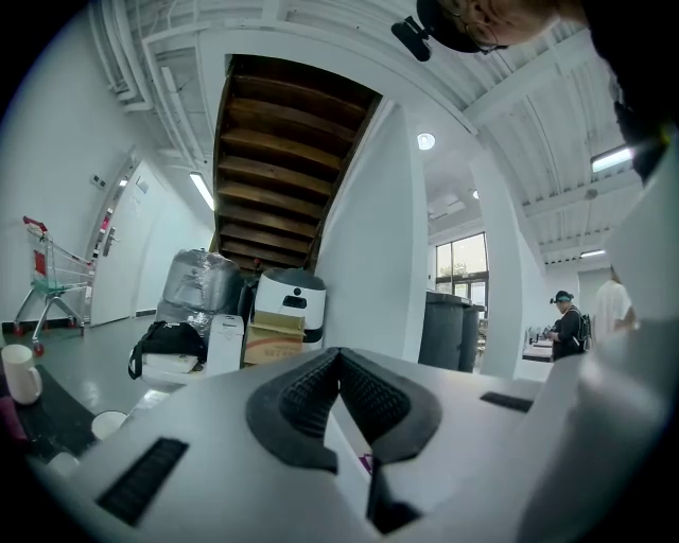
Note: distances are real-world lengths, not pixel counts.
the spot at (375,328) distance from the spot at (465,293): 7.04 m
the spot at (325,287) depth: 1.26 m
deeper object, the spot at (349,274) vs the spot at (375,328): the spot at (349,274)
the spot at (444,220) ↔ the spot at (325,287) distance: 6.80 m
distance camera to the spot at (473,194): 4.42 m
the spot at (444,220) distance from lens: 5.82 m
